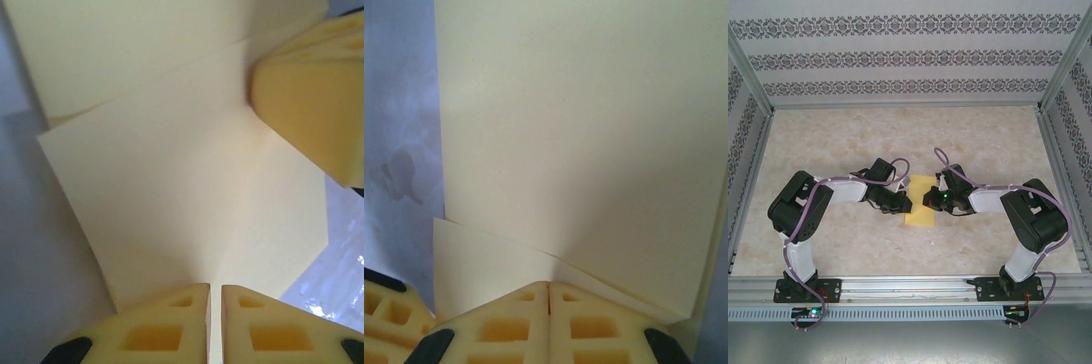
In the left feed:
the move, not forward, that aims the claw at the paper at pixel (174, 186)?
1.1 centimetres left, 2.7 centimetres up

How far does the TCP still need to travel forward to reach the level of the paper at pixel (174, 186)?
About 1.3 centimetres

